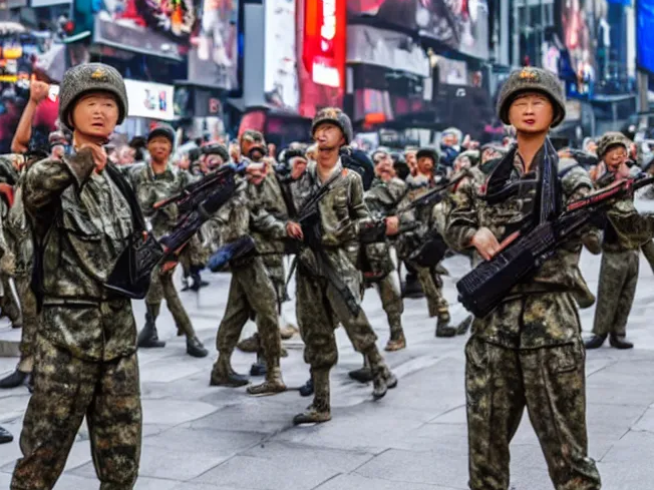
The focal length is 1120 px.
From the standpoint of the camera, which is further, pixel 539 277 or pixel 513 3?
pixel 513 3

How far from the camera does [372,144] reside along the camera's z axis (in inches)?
1475

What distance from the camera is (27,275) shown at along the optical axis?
8.60 meters

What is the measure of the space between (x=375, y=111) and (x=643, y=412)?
34598 mm

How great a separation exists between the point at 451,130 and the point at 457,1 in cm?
3080

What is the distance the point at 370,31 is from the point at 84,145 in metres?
38.6

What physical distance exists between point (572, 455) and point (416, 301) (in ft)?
36.4

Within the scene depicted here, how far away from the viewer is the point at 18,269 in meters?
9.41

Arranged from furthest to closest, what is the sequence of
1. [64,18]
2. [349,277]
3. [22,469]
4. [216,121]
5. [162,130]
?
[216,121]
[64,18]
[162,130]
[349,277]
[22,469]

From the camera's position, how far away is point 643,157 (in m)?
25.3

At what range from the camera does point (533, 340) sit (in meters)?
4.73

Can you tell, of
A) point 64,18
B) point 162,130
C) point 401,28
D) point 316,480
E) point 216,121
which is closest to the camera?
point 316,480

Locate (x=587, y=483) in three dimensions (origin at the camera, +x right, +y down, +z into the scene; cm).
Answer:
(107, 99, 464)

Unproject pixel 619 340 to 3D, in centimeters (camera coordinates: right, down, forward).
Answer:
(287, 94, 1103)

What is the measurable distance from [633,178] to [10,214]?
6.60 metres

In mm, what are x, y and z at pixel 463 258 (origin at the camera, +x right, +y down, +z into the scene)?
(2456, 234, 20145)

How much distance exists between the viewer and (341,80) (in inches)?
1568

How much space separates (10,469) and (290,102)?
95.1ft

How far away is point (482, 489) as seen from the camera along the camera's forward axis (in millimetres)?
4854

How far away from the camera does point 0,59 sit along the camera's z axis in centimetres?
2216

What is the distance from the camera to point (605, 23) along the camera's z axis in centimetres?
6851

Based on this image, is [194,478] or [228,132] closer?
[194,478]

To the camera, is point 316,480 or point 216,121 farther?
point 216,121
